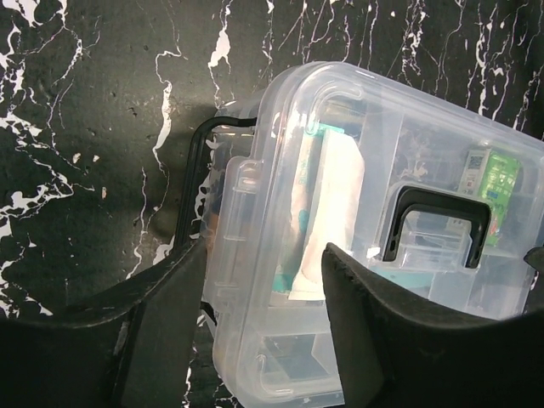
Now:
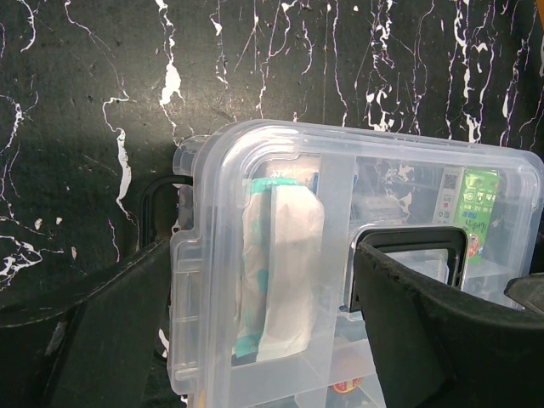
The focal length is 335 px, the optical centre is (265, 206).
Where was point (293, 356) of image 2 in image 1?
[319, 300]
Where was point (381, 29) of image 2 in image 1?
[412, 37]
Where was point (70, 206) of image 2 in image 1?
[110, 146]
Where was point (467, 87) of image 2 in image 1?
[482, 106]
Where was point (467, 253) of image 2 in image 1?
[488, 230]
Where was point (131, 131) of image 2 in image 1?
[177, 86]
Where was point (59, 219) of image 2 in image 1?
[96, 157]
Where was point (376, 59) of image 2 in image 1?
[405, 64]
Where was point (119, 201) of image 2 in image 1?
[155, 150]
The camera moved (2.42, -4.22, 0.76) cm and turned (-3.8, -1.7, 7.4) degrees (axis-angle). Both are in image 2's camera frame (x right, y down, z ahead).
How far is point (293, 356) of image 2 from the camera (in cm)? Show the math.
Match in image 1: (319, 300)
Lens distortion: small
Without the rotation = (319, 300) rotated by (3.8, 1.7, -7.4) degrees = (338, 269)
Shift in y = 269 - 356 = -87 px
Pixels from centre = 269 - 206 = 63 px
Depth = (focal length * move down - pixels from centre * move ahead) / shift = (335 * (-4.22) - 63 * 0.76) / (-87) = (-1413.7 - 47.88) / (-87) = -1461.58 / (-87) = 16.8 cm
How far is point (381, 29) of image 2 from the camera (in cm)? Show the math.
Match in image 1: (412, 37)
Lens distortion: small
Without the rotation = (412, 37) rotated by (3.8, 1.7, -7.4) degrees = (404, -14)
Shift in y = -14 - 29 = -43 px
Pixels from centre = -14 - 206 = -220 px
Depth = (focal length * move down - pixels from centre * move ahead) / shift = (335 * (-4.22) - (-220) * 0.76) / (-43) = (-1413.7 - (-167.2)) / (-43) = -1246.5 / (-43) = 29.0 cm
